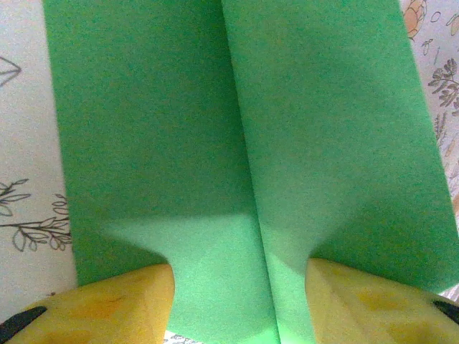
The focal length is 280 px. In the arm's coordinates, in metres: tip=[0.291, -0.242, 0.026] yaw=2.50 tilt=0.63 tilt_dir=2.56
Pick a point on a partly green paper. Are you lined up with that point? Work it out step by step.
Partly green paper: pixel (349, 185)
Going straight down, the gripper lands at: (218, 256)
Error right in the image: about 0.025 m
Error up in the image: about 0.034 m
Image right, in the arm's axes = (cos(yaw), sin(yaw)) = (cos(2.50), sin(2.50)) = (-0.801, 0.598)
Image up, in the arm's axes = (-sin(yaw), cos(yaw)) = (-0.598, -0.801)
Move = error right * image right + error up * image up = 0.025 * (-0.801, 0.598) + 0.034 * (-0.598, -0.801) = (-0.040, -0.012) m
New position = tip + move = (0.291, -0.242) + (-0.040, -0.012) = (0.251, -0.254) m
Distance to move = sqrt((-0.040)^2 + (-0.012)^2) = 0.042 m
Lined up (within 0.02 m)? 0.042 >= 0.02, so no
